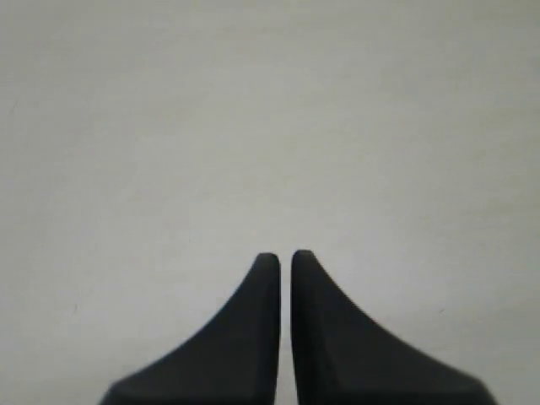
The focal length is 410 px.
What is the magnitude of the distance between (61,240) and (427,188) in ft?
1.15

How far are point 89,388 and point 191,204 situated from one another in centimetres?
17.5

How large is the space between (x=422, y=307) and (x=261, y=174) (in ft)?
0.62

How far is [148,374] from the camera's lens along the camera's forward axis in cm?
5.9

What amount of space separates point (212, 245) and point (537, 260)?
29.8cm

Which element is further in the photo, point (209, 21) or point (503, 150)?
point (209, 21)

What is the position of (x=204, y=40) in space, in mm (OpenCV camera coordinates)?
(-69, -155, 449)

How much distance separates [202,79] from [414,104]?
221 millimetres

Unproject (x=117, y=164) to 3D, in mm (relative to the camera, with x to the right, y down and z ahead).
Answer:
(-149, -20, 411)

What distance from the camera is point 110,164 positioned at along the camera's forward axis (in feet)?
1.35

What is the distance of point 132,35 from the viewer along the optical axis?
0.45 meters

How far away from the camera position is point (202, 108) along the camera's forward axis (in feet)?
1.40

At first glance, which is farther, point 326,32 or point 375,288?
point 326,32

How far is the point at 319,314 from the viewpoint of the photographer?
0.08m

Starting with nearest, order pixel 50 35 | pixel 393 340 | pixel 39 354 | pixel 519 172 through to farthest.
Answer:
pixel 393 340
pixel 39 354
pixel 519 172
pixel 50 35

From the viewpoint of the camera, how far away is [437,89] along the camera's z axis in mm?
435

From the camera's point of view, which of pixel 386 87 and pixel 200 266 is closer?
pixel 200 266

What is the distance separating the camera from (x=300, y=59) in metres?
0.44

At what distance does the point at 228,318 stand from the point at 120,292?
1.075ft

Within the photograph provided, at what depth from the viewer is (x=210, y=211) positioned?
0.40m

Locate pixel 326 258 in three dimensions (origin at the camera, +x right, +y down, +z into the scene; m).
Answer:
(0.053, 0.068, 0.384)

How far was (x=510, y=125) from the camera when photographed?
0.42m

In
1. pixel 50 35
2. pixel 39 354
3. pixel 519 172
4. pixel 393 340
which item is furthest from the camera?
pixel 50 35
